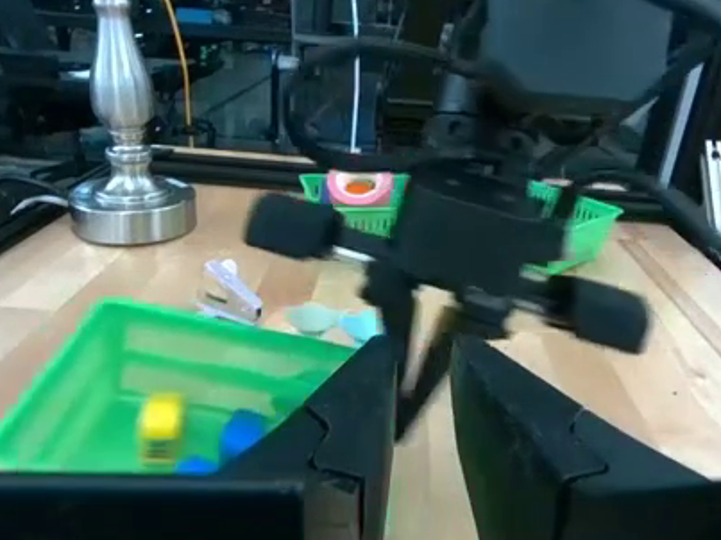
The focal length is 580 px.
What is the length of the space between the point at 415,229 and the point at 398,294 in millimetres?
43

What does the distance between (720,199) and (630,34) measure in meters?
0.601

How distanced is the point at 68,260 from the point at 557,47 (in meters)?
0.482

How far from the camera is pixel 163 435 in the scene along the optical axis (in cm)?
30.2

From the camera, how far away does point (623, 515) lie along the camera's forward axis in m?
0.047

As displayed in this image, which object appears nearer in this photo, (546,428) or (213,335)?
(546,428)

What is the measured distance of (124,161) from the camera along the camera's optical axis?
58.5 cm

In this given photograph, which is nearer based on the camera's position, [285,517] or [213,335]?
[285,517]

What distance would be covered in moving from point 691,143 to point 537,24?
64.1 centimetres

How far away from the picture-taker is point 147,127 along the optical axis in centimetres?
59.9

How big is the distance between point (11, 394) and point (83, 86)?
5.945ft

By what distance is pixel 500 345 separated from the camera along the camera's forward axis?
456mm

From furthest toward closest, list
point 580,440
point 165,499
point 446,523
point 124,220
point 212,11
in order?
point 212,11, point 124,220, point 446,523, point 580,440, point 165,499

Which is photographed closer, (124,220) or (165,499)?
(165,499)

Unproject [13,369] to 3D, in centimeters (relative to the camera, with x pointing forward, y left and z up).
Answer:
(38.2, 22.9, -6.5)

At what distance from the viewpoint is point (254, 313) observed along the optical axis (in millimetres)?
450

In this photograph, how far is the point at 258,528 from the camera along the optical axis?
3.6cm

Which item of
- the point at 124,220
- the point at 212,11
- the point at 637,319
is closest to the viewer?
the point at 637,319

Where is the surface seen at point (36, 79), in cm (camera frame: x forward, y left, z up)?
(188.5, 106.3, 62.6)

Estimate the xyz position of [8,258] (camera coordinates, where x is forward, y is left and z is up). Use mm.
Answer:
(528, 322, 11)

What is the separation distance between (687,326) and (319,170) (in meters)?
0.499

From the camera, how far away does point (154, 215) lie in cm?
57.4

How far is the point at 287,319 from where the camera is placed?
18.43 inches
